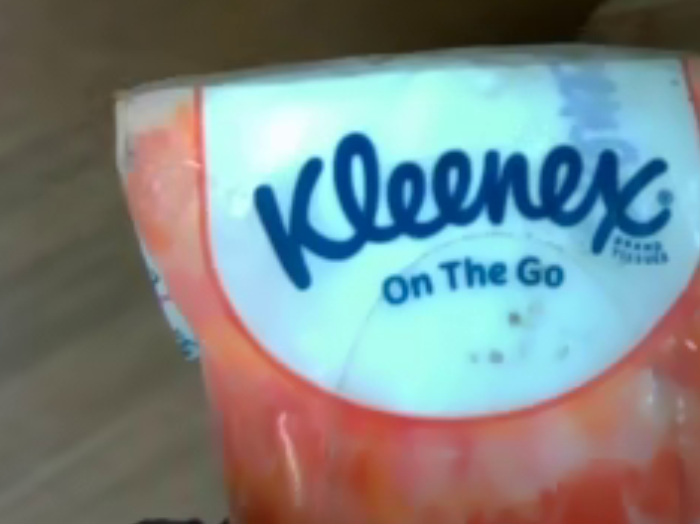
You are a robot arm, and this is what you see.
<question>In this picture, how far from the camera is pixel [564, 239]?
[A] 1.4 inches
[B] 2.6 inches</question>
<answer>B</answer>
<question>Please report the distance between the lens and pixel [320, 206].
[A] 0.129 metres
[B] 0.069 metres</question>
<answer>B</answer>
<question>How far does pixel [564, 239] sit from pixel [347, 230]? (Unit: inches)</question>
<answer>0.6 inches</answer>
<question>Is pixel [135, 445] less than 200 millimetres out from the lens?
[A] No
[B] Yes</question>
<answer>B</answer>
